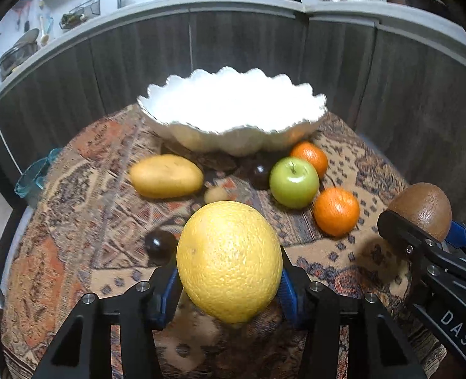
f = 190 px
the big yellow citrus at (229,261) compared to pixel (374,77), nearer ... The big yellow citrus at (229,261).
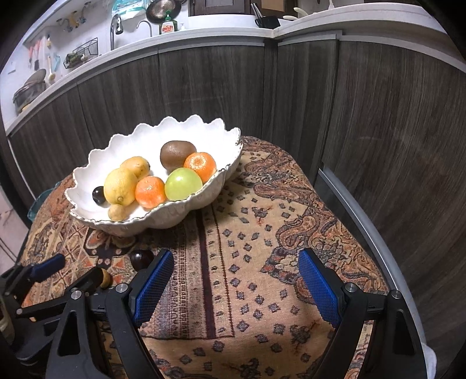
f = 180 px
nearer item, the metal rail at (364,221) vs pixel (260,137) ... The metal rail at (364,221).
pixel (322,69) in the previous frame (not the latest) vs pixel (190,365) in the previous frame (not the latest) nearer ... Pixel (190,365) in the previous frame (not the latest).
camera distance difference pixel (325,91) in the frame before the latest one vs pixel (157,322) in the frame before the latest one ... 49 cm.
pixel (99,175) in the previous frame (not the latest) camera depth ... 22 cm.
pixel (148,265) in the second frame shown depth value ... 16 cm.
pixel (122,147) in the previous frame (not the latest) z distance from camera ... 26 cm.
